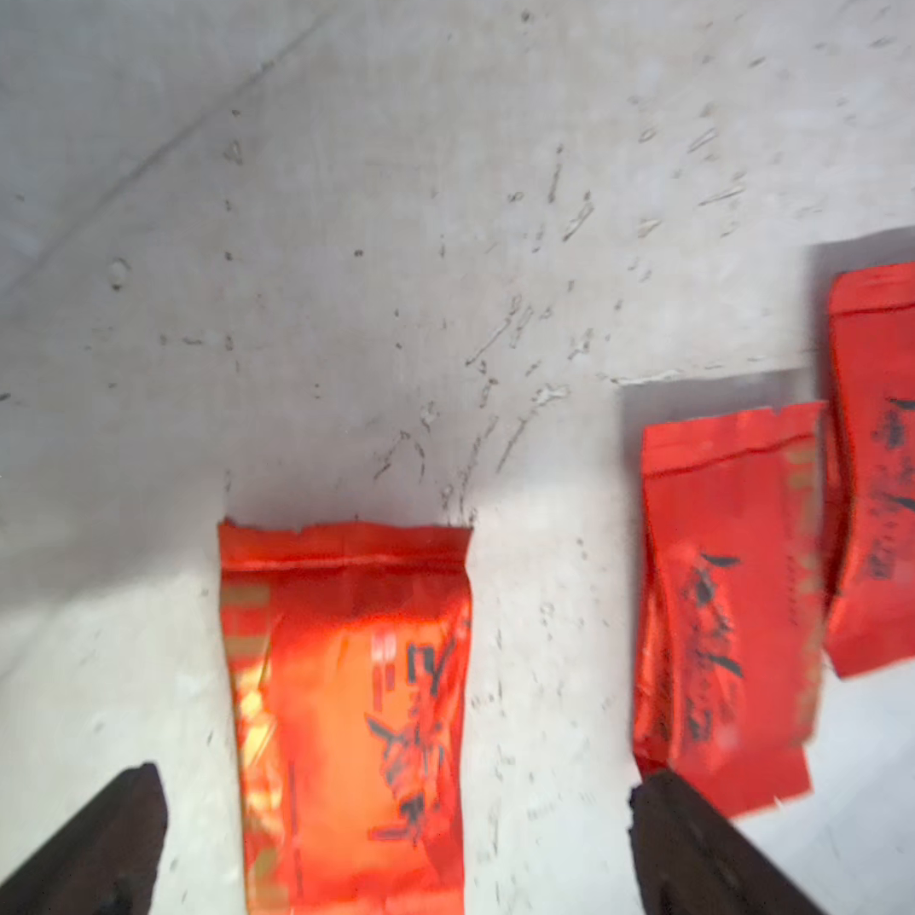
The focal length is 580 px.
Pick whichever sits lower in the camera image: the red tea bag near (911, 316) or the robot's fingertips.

the robot's fingertips

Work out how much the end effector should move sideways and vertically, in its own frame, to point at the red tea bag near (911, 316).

right 13.4 centimeters, up 5.5 centimeters

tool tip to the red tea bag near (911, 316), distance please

roughly 17.2 centimeters

